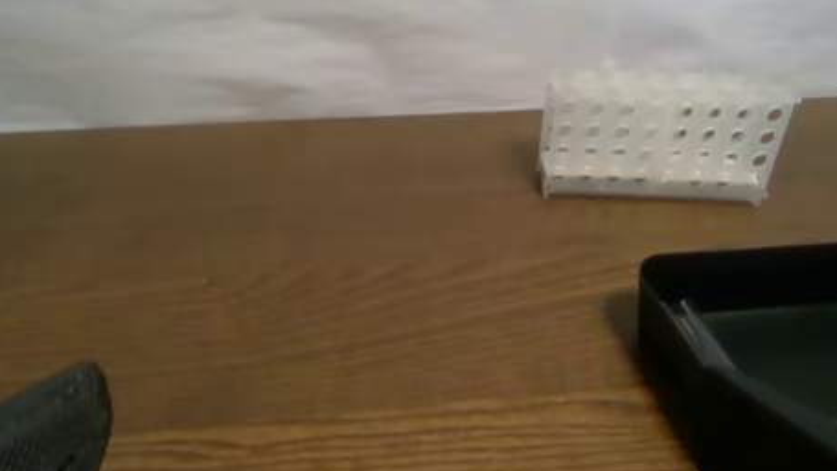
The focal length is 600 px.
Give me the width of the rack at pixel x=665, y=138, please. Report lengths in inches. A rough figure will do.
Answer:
About 4 in.
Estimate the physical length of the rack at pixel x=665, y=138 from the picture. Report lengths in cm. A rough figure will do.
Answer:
About 19 cm.
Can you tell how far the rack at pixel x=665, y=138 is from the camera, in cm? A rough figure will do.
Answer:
About 48 cm.
